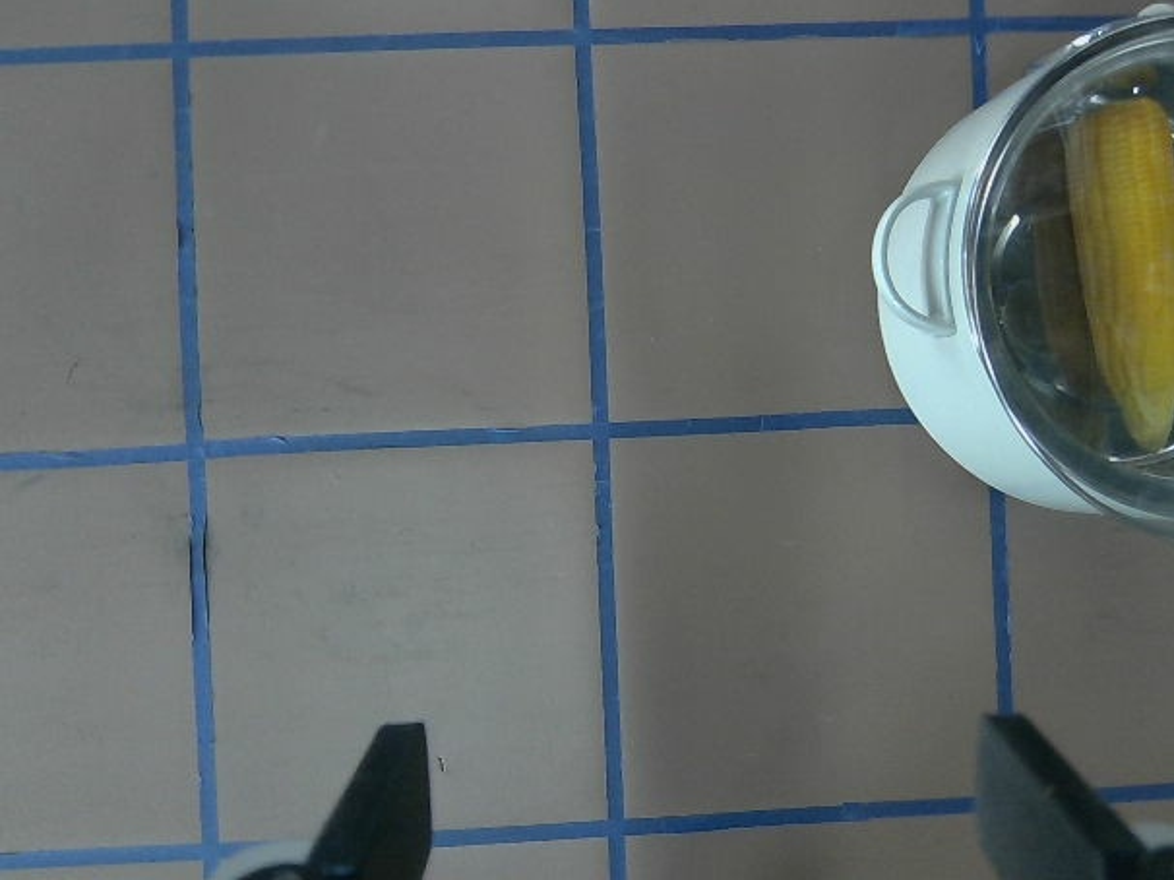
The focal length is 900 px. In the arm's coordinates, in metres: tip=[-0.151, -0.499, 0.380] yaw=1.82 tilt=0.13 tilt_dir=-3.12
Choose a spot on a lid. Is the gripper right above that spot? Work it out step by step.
Lid: at (1105, 231)
Spot straight below the gripper: (628, 527)
Gap right in the image ≈ 0.248 m
Gap up in the image ≈ 0.158 m
Image right, in the arm's axes = (cos(yaw), sin(yaw)) = (cos(1.82), sin(1.82)) = (-0.247, 0.969)
Image up, in the arm's axes = (-sin(yaw), cos(yaw)) = (-0.969, -0.247)
Move = gap right × image right + gap up × image up = 0.248 × (-0.247, 0.969) + 0.158 × (-0.969, -0.247) = (-0.214, 0.201) m
Target = tip + move = (-0.151, -0.499) + (-0.214, 0.201) = (-0.365, -0.298) m
Distance to move = √((-0.214)² + 0.201²) = 0.294 m
Lined up (within 0.02 m)? 0.294 ≥ 0.02, so no
